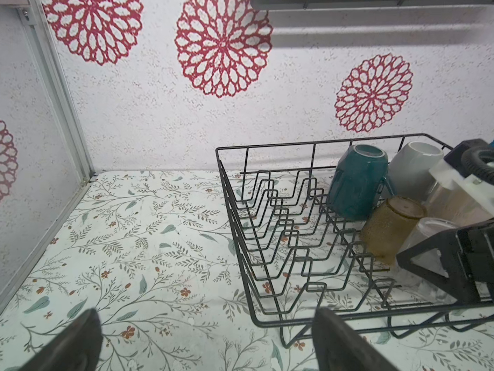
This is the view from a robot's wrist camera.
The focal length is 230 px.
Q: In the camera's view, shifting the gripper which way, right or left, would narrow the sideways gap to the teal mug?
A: right
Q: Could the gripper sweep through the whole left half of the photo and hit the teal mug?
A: no
